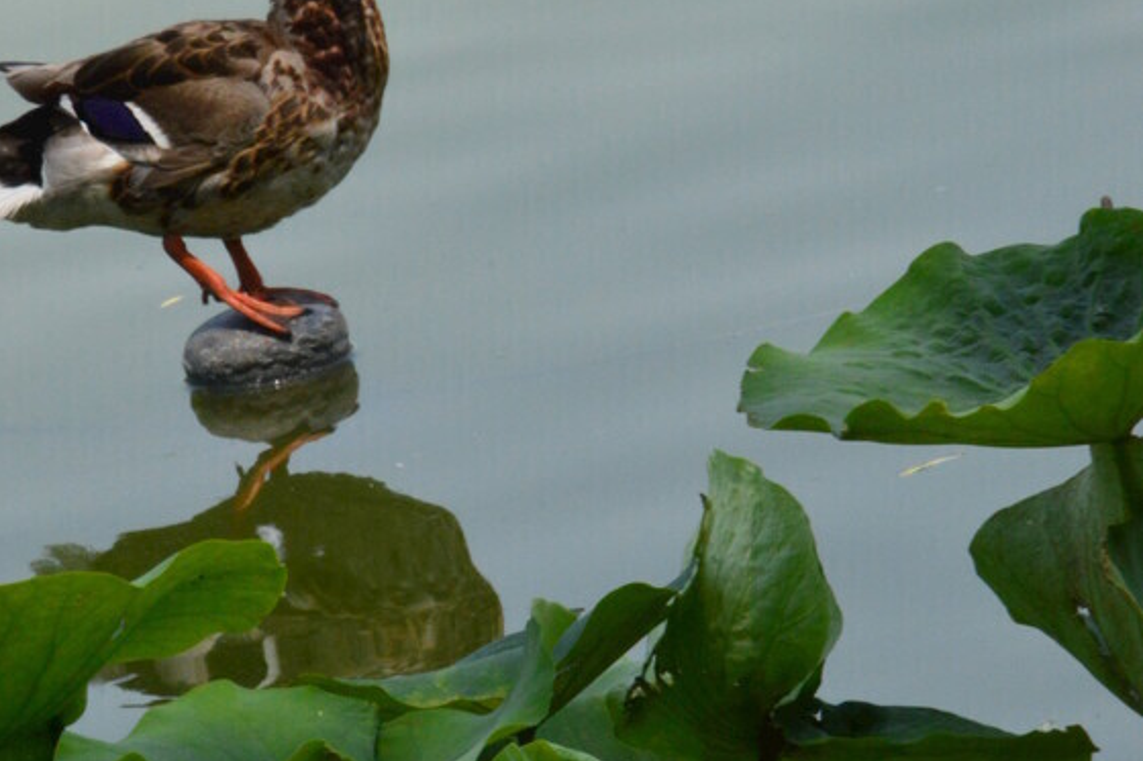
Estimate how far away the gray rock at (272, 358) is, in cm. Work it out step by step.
Edge pixels: (183, 375), (346, 321)
True size ≈ 12.3 cm
Apparent size = √((346 − 183)² + (375 − 321)²) = 172 px
Focal length ≈ 18780 px
Depth = focal length × true size / apparent size = 18780 × 12.3 / 172 = 1343.0 cm
